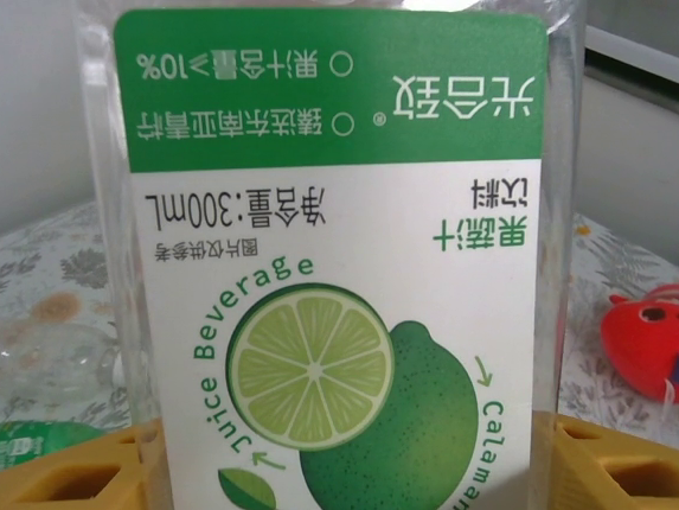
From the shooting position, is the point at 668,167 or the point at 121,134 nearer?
the point at 121,134

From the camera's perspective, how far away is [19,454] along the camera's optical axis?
0.306m

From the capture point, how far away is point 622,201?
2.591ft

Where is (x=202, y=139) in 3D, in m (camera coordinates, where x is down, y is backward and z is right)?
(-0.013, -0.055, -0.016)

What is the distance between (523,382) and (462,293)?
1.6 centimetres

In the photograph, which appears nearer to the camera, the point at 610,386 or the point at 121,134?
the point at 121,134

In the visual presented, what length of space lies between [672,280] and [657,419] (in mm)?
247

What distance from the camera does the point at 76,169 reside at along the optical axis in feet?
1.947

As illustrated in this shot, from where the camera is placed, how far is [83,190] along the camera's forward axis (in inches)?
24.22

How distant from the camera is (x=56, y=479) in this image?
0.072m

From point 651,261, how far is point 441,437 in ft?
2.375

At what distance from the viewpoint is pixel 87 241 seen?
530 mm

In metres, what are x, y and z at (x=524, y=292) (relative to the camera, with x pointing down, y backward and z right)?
(0.005, -0.063, 0.025)

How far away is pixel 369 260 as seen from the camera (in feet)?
0.197

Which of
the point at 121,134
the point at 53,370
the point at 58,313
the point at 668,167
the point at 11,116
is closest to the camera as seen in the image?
the point at 121,134

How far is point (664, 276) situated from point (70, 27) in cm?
79.4

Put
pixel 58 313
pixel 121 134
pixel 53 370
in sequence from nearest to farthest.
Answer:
pixel 121 134
pixel 53 370
pixel 58 313

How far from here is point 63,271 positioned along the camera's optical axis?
0.495 m

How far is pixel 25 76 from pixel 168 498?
0.574 meters

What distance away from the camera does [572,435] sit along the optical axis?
3.10 inches

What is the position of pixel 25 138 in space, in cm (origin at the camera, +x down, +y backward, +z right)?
(-13.1, -52.8, -35.2)

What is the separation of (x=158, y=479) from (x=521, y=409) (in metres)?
0.052

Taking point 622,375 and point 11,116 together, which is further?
point 11,116
